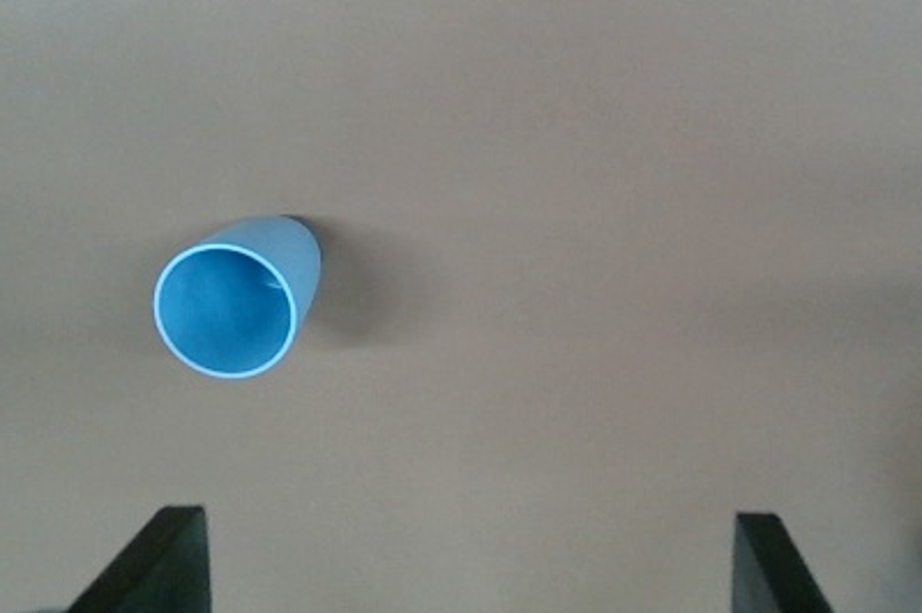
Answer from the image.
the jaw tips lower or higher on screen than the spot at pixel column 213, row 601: higher
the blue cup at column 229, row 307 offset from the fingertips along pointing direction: 38.0 centimeters
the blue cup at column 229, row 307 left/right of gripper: left
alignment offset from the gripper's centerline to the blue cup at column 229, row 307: left by 17.5 centimeters / down by 4.5 centimeters
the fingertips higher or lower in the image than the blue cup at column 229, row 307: lower
